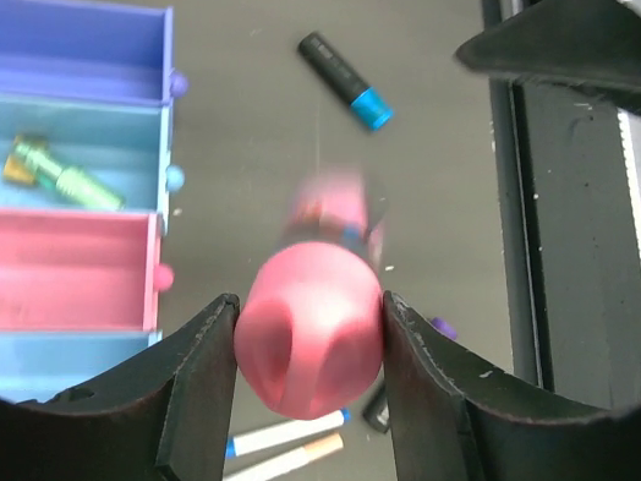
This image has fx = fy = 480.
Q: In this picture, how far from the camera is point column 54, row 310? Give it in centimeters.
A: 34.0 cm
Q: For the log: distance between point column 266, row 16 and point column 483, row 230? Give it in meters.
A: 0.285 m
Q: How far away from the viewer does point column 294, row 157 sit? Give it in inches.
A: 16.5 in
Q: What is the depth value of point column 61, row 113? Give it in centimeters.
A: 32.0 cm
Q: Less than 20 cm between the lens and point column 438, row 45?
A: no
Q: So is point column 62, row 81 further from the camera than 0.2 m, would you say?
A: yes
